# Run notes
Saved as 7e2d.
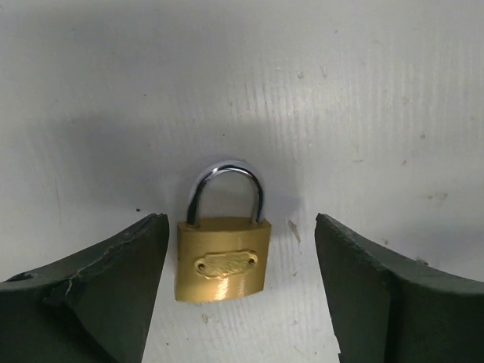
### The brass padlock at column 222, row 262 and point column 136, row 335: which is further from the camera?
The brass padlock at column 222, row 262

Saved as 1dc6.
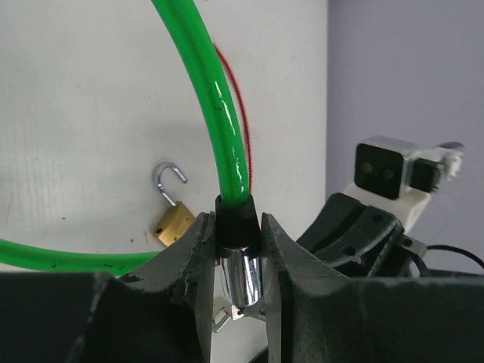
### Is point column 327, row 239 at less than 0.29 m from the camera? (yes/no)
Yes

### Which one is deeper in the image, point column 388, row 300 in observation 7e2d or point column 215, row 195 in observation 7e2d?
Point column 215, row 195 in observation 7e2d

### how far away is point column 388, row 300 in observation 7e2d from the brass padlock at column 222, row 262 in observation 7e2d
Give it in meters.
0.09 m

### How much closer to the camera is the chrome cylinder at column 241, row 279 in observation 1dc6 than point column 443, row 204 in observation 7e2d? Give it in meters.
0.04 m

